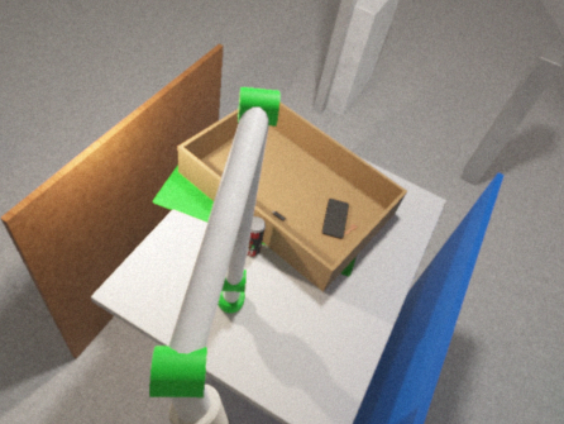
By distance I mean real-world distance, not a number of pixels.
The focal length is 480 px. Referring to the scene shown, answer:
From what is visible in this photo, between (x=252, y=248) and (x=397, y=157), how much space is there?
5.553 ft

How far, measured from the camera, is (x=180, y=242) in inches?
55.38

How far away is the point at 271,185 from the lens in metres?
1.576

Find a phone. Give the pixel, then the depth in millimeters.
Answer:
(335,218), 1525 millimeters

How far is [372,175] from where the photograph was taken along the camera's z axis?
5.057 feet

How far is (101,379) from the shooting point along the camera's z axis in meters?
1.880

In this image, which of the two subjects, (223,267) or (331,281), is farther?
(331,281)

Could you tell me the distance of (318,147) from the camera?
1639 millimetres

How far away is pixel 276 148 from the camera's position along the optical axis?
1.677m

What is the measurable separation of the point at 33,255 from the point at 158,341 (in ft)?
1.399

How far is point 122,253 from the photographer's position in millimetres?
1801

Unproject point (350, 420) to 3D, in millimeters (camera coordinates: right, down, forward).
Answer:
(167, 502, 1187)

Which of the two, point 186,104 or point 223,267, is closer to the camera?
point 223,267

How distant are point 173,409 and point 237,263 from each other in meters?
0.511

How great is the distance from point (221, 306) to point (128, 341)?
0.871m

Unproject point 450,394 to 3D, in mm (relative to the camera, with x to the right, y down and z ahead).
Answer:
(705, 757, 2038)

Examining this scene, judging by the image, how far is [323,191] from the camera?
1593mm

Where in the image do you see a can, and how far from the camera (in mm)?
(256,237), 1327 mm

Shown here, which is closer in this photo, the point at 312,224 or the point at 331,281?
the point at 331,281
